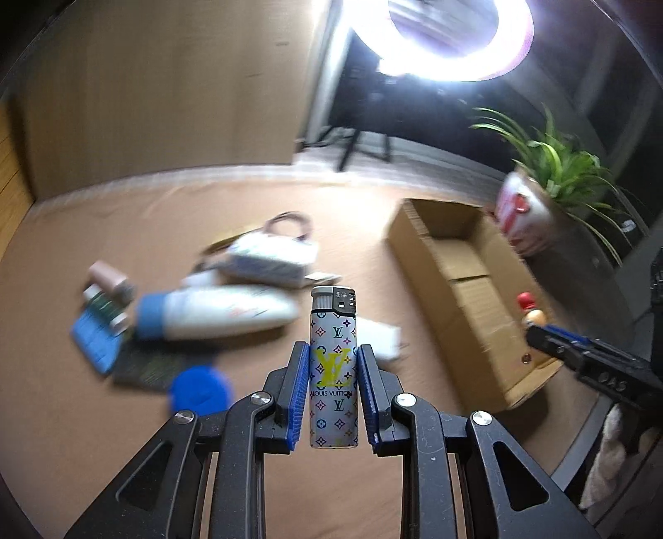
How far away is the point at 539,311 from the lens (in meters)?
0.166

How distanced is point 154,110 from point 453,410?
0.549 m

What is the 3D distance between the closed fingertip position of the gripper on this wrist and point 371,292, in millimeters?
152

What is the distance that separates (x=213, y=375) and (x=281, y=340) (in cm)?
7.0

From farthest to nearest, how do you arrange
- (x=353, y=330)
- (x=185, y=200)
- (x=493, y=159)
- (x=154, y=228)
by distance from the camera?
(x=493, y=159)
(x=185, y=200)
(x=154, y=228)
(x=353, y=330)

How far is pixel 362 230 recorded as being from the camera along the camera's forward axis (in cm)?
33.1

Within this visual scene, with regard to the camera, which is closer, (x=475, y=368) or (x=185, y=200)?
(x=475, y=368)

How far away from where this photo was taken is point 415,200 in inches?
11.49

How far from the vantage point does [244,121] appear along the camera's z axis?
0.316m

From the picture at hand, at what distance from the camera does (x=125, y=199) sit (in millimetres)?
268

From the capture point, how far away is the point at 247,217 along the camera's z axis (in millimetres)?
296

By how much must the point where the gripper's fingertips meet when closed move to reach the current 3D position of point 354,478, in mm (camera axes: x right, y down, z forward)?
(18, 124, 31)

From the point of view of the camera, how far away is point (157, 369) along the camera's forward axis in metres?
0.169

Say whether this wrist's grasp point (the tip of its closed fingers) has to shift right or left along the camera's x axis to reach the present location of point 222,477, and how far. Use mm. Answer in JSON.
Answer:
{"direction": "left", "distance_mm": 27}

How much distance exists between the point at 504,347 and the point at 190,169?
52.6 centimetres

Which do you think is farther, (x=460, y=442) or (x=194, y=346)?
(x=194, y=346)

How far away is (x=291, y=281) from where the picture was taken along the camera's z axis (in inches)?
8.87

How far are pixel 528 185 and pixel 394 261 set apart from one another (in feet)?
0.923

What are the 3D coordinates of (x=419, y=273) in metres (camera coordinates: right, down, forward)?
(0.096, -0.011, 0.269)

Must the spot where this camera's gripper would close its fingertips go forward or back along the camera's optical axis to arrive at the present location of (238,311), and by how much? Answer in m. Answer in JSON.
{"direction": "forward", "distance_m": 0.067}

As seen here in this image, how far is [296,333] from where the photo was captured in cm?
22.8

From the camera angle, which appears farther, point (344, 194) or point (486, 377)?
point (344, 194)

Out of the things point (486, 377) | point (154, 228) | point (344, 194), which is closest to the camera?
point (486, 377)

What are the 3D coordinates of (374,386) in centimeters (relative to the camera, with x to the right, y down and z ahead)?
(1.5, 3.8, 8.8)

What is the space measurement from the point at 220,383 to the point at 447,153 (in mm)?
733

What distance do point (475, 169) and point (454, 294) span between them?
64.2 centimetres

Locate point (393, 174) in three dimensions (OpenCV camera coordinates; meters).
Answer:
(0.121, -0.213, 0.461)
